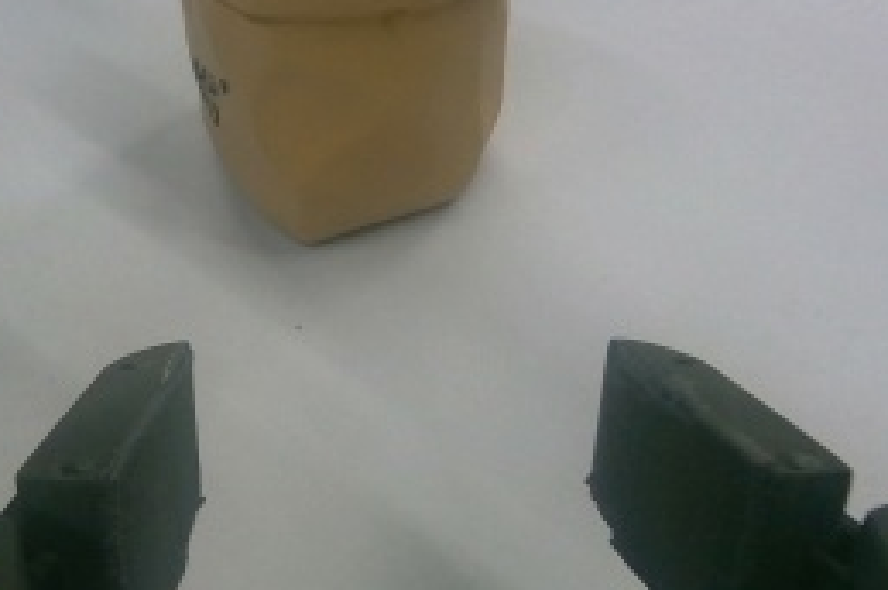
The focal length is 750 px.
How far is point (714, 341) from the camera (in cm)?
16.6
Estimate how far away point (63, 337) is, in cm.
17.3
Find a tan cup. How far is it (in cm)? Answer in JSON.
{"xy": [348, 77], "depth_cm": 14.6}
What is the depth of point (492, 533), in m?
0.143
